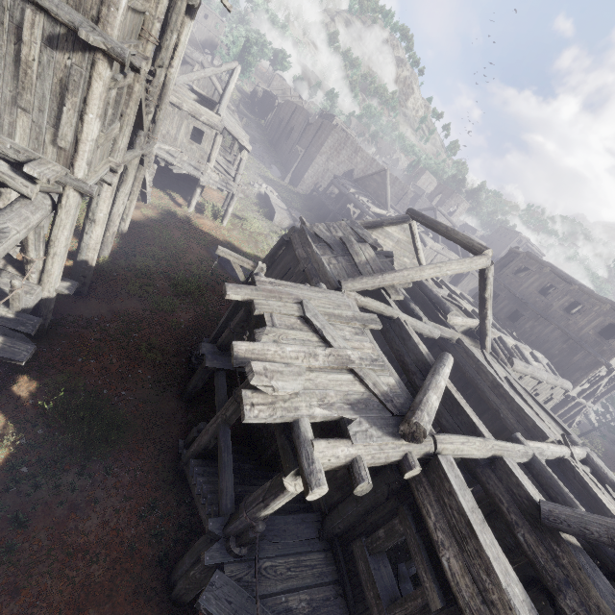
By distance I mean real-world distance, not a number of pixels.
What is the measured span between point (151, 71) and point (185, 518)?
42.0 feet

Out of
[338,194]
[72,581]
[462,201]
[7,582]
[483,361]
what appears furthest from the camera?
[462,201]

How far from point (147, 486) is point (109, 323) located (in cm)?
566

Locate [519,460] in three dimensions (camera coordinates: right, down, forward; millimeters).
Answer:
(5082, 3676, 7375)

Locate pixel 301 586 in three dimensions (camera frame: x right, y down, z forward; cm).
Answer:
(-11, 498, 549)

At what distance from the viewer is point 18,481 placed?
6383mm

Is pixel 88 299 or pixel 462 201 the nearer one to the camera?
pixel 88 299

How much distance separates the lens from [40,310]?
8.33 m

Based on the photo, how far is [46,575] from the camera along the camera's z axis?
5.68 metres

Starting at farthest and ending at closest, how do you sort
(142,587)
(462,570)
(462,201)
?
(462,201)
(142,587)
(462,570)

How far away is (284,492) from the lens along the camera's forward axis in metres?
4.82

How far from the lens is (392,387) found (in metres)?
6.27

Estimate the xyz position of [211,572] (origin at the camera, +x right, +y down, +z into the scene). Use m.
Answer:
(-1.72, 4.75, 5.52)

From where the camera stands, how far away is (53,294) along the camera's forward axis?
8.27 metres

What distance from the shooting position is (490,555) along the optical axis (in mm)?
4312

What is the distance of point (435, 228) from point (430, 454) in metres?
9.45

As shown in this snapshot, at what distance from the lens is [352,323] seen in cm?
753

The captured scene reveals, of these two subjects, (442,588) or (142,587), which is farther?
(142,587)

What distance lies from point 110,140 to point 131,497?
9.08 meters

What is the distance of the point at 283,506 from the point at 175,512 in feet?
9.45

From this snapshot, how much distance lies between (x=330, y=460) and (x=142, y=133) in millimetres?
11691

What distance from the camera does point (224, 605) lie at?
4695 mm

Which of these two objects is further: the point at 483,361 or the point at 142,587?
the point at 483,361
